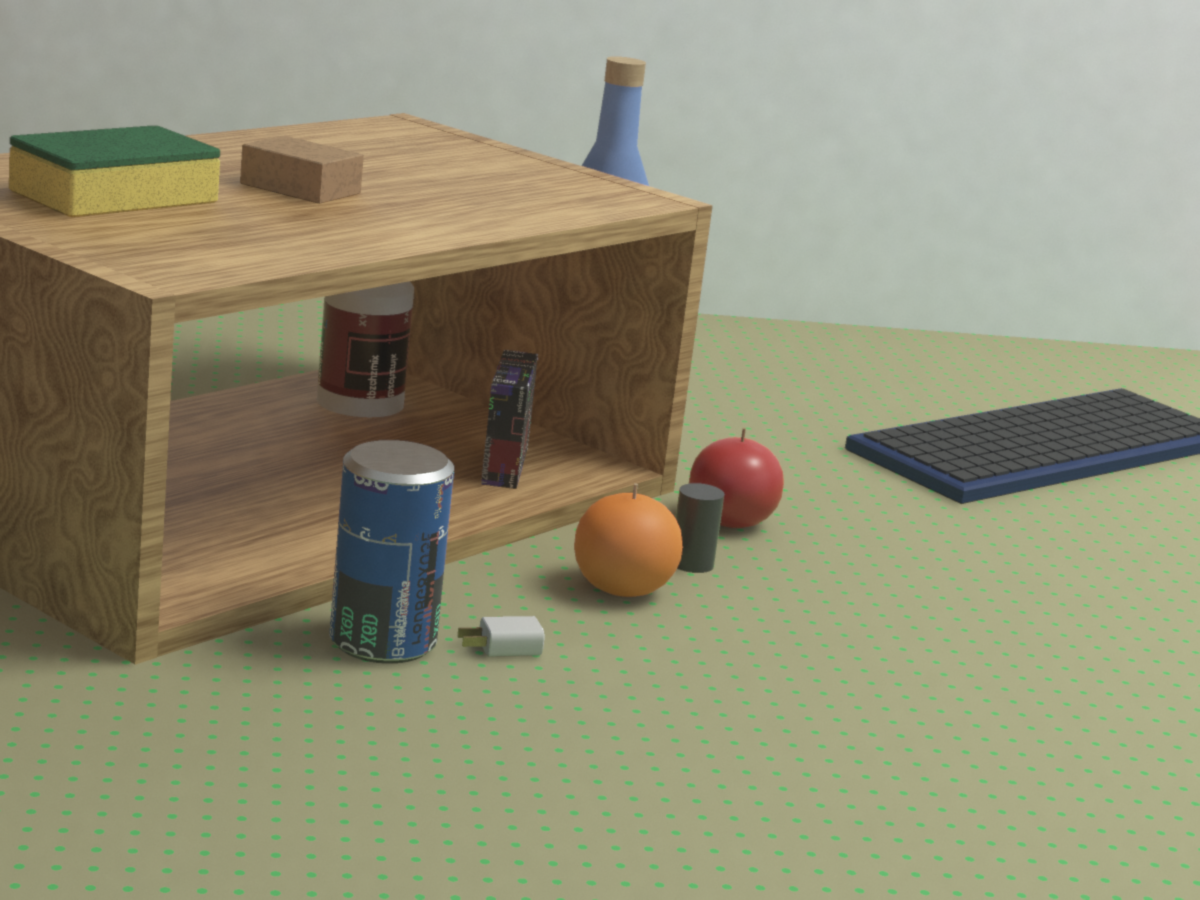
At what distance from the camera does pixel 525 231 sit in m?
1.429

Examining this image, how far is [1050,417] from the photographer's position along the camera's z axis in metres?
1.868

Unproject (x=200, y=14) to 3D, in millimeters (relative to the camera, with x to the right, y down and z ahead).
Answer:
(-360, -393, 1950)

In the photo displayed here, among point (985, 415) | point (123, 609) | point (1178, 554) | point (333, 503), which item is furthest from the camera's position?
point (985, 415)

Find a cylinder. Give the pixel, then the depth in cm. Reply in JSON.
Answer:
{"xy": [699, 525], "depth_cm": 147.9}

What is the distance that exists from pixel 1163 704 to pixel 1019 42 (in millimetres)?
880

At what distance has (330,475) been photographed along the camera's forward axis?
1542 millimetres

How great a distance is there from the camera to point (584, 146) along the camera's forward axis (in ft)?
6.692

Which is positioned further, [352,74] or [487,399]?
[352,74]

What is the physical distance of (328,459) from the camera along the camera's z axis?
5.155 ft

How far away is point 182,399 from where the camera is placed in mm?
1657

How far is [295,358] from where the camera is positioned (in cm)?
183.5

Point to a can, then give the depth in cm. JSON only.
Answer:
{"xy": [390, 551], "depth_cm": 127.3}

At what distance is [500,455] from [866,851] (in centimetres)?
49.6

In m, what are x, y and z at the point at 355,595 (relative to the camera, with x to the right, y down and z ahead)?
(-0.146, 0.087, 1.287)

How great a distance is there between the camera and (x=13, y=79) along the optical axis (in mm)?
1948

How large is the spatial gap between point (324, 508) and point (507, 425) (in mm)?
148

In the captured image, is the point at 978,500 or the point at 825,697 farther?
the point at 978,500

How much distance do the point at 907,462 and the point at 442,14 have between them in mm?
619
